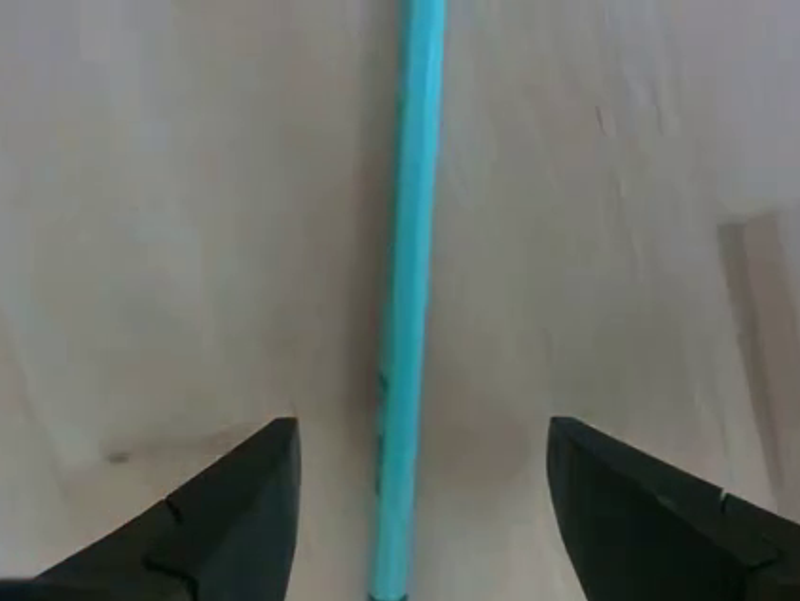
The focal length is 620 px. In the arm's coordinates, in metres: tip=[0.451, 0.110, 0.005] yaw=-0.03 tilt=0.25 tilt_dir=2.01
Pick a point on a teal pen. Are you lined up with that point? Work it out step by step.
Teal pen: pixel (408, 285)
Spot straight below the gripper: (441, 427)
Offset right in the image ~ -0.006 m
Offset up in the image ~ 0.027 m
Image right, in the arm's axes = (cos(yaw), sin(yaw)) = (cos(-0.03), sin(-0.03)) = (1.000, -0.030)
Image up, in the arm's axes = (-sin(yaw), cos(yaw)) = (0.030, 1.000)
Move = offset right * image right + offset up * image up = -0.006 * (1.000, -0.030) + 0.027 * (0.030, 1.000) = (-0.005, 0.027) m
Target = tip + move = (0.451, 0.110) + (-0.005, 0.027) = (0.446, 0.137) m
Distance to move = sqrt((-0.005)**2 + 0.027**2) = 0.027 m
Lined up (within 0.02 m)? 0.027 >= 0.02, so no
